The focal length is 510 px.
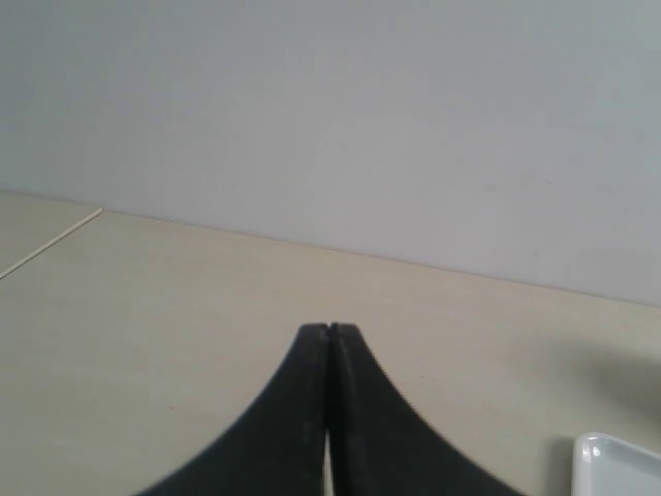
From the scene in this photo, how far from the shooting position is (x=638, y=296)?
2.312 feet

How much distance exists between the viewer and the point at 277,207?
71.6 cm

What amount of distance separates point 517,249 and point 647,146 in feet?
0.641

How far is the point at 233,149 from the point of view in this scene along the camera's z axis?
27.01 inches

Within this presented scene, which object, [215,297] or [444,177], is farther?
[444,177]

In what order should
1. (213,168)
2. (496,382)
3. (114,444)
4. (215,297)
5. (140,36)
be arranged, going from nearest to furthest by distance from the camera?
(114,444)
(496,382)
(215,297)
(140,36)
(213,168)

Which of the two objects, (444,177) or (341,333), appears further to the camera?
(444,177)

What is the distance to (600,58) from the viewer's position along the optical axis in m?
0.582

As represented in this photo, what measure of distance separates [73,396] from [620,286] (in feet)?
2.201

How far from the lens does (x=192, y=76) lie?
65.0cm

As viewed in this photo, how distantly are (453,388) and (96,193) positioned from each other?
56.3cm

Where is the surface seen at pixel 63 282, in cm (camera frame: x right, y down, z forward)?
(-29.0, 6.3, 56.3)

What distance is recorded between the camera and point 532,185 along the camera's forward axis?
0.656m

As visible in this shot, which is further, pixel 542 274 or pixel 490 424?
pixel 542 274

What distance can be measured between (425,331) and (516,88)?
1.003ft

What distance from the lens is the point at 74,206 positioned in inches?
29.84

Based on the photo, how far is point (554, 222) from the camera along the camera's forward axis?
67.4cm

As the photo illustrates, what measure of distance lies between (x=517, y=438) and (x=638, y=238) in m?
0.382

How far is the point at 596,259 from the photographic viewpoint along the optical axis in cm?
69.0

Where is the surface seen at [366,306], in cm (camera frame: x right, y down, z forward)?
(4.5, 9.5, 59.7)

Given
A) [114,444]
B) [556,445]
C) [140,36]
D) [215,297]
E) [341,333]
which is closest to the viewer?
[341,333]

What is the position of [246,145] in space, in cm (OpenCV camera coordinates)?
(-11.0, -10.7, 68.1)

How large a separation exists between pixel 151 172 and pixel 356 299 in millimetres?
343
